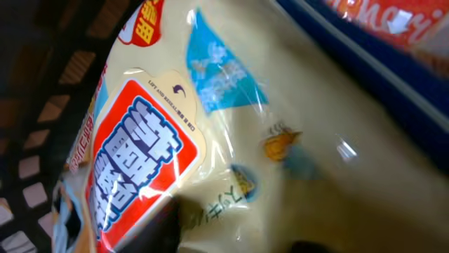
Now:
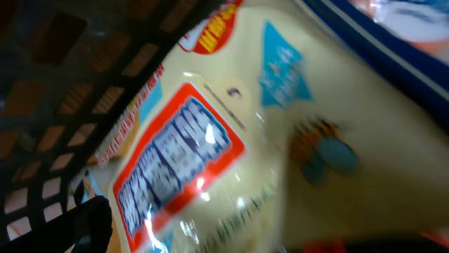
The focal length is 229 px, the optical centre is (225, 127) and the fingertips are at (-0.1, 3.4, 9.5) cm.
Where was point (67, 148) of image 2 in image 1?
[39, 125]
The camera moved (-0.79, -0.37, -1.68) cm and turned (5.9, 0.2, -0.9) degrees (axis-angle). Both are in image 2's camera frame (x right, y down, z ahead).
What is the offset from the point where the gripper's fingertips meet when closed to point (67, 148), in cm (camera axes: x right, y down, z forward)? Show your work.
Match in image 1: (39, 125)
Lens distortion: small
Without the rotation = (39, 125) rotated by (-5.9, -0.2, 0.9) degrees = (37, 146)
Disparity in x = 37 - 67 = -30 px
Pixels from centre = 37 - 225 = -188 px
Depth = (focal length * move right - pixels from centre * move ahead) / disparity = (229 * (-0.79) - (-188) * (-1.68)) / (-30) = (-180.91 - 315.84) / (-30) = -496.75 / (-30) = 16.6 cm
Right of the camera ~ -11.6 cm
Down from the camera ~ 1.6 cm
From the fingertips = (right, down, depth) - fingertips = (-11.6, 1.6, 16.6) - (-0.1, 3.4, 9.5) = (-11.5, -1.8, 7.1) cm
Would closing now pinch that exact spot? no
